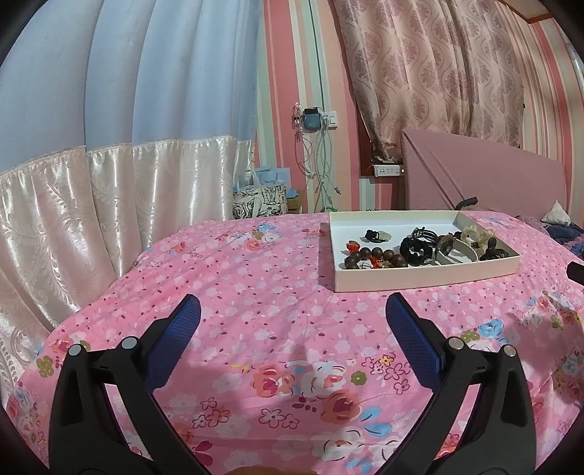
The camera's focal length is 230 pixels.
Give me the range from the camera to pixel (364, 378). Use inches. 6.0
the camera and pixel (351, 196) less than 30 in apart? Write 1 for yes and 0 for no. 0
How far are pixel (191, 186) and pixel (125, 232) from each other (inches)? 11.2
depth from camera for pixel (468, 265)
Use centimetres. 23.7
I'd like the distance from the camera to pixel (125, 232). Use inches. 13.6
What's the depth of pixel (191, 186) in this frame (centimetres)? 59.5
